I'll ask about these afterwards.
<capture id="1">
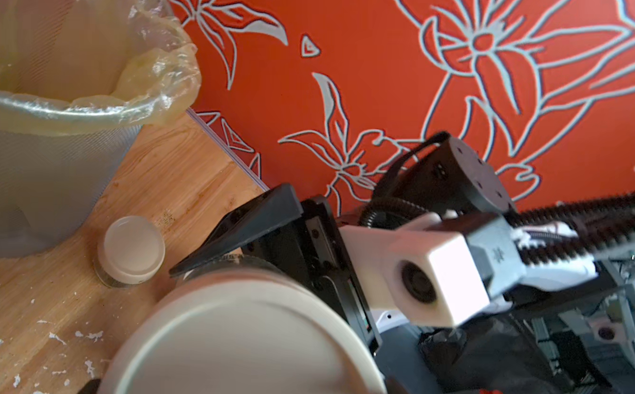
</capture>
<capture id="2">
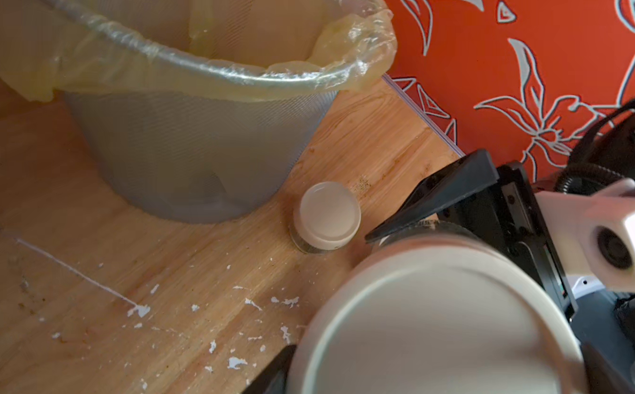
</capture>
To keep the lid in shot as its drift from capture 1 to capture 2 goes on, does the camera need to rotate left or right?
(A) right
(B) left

A

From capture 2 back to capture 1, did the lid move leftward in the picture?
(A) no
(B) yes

B

